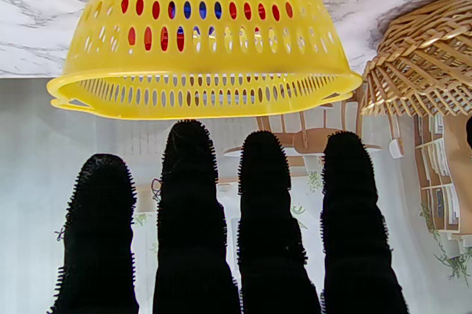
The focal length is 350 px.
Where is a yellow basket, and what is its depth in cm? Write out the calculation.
Position in the image: (207, 42)
Opposite edges: (72, 39), (339, 39)
Apparent span = 339 − 72 = 267 px
Physical span ≈ 12.9 cm
Depth = focal length × physical span / apparent span = 350 × 12.9 / 267 = 16.9 cm
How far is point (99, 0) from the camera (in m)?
0.164
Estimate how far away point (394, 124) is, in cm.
93.3
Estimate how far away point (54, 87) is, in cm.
15.7
